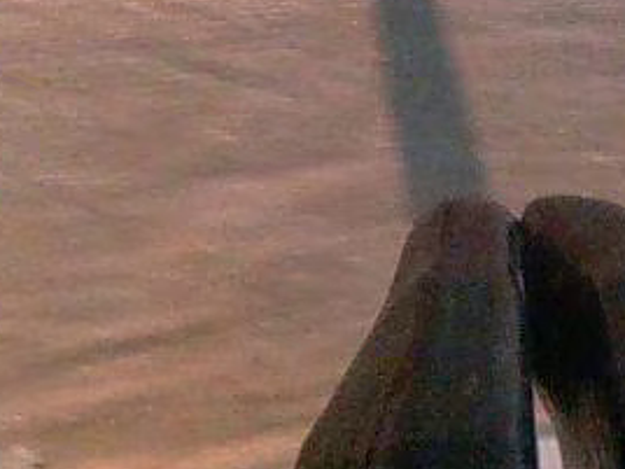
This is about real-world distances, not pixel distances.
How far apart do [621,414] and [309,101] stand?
6.40 inches

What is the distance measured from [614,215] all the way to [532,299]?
11 mm

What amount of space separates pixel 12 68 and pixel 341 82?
0.226 feet

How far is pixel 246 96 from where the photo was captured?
8.52 inches

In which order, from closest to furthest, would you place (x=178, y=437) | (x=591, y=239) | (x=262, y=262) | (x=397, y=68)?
(x=591, y=239) → (x=397, y=68) → (x=262, y=262) → (x=178, y=437)

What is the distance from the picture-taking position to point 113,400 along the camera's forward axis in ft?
0.902

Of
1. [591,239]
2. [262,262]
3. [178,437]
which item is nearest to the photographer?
[591,239]

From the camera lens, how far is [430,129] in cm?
22.8

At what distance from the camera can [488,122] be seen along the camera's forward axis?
0.749 feet

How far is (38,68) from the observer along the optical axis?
0.206 meters

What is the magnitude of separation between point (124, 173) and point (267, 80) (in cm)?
4.0

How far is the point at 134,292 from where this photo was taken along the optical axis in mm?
250

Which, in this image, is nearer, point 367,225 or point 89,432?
point 367,225

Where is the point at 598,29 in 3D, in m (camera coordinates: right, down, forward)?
(0.067, -0.048, 0.215)

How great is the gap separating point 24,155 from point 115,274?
0.132 feet

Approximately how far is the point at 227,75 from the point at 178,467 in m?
0.136

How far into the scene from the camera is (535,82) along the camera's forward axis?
0.729 feet

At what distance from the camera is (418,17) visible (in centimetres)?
20.8

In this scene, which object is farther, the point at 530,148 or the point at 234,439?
the point at 234,439

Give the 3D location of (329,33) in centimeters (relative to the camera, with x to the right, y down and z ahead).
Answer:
(0.4, -4.4, 20.8)

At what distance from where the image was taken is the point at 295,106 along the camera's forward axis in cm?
21.9

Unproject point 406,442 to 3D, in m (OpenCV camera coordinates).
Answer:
(0.006, 0.014, 0.064)

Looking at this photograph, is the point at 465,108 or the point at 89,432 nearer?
the point at 465,108
